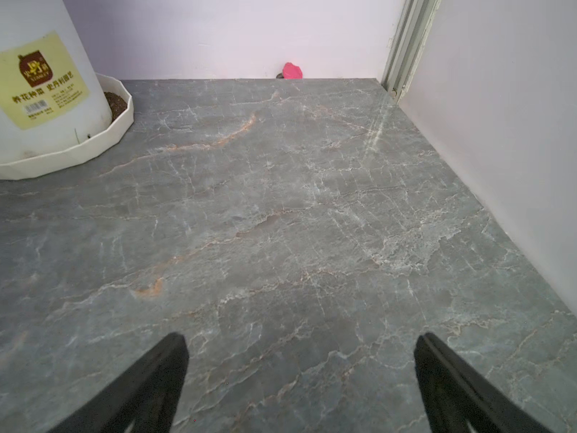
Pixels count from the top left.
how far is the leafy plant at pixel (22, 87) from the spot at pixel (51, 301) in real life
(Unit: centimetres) Approx. 15.1 cm.
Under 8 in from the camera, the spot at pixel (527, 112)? No.
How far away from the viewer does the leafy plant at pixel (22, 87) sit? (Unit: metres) Approx. 0.190 m.
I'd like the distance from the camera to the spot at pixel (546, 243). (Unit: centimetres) Approx. 24.1 cm.
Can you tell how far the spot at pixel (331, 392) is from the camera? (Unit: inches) Approx. 5.6 in.
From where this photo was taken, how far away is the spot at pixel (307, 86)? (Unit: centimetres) Approx. 37.0 cm.
